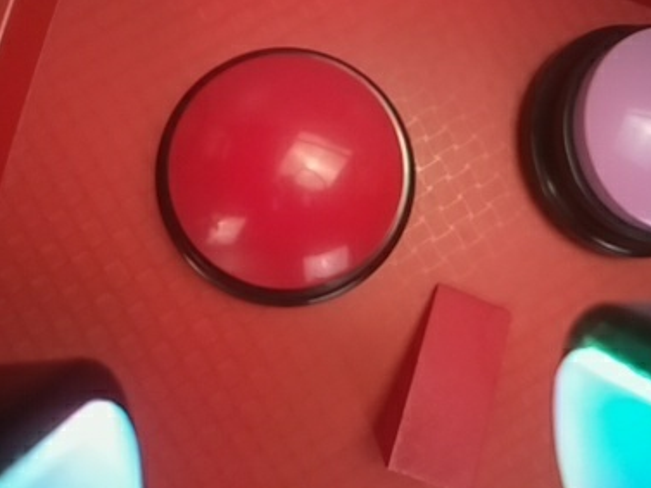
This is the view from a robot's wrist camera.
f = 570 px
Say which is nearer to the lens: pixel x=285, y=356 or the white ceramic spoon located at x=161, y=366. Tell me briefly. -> This image doesn't seem to have a white ceramic spoon in it.
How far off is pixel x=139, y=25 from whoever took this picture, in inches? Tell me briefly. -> That's 7.6 inches.
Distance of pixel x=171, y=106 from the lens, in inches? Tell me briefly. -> 7.7 inches or so.
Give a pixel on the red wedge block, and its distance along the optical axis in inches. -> x=448, y=390, 7.5 inches
